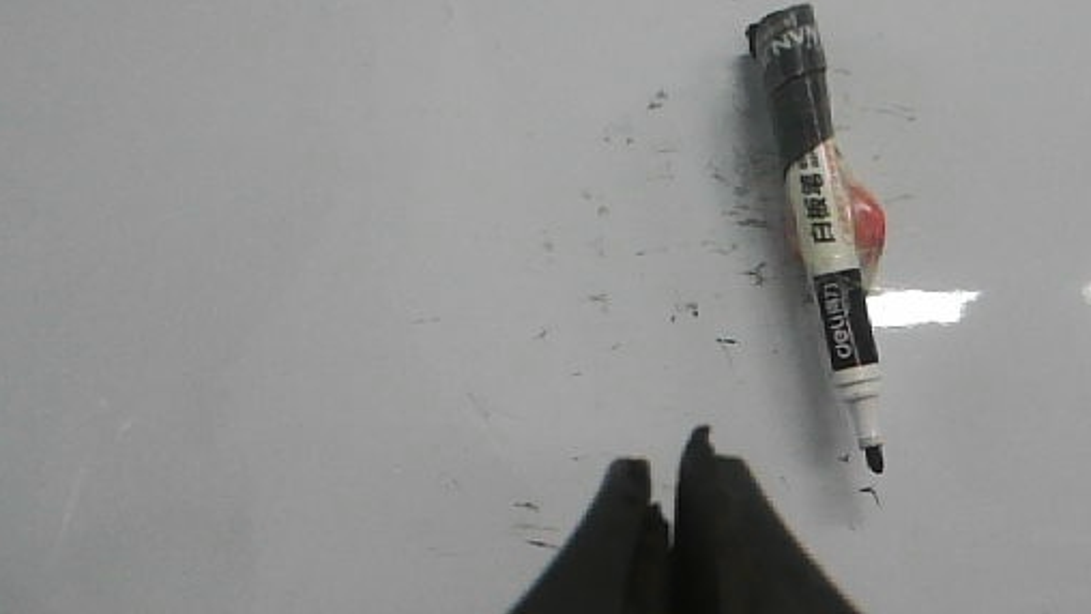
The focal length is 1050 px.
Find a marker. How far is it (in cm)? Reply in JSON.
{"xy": [782, 41], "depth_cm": 30.4}
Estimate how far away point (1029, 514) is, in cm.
31.3
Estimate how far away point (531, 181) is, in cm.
33.7
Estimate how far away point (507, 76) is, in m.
0.341
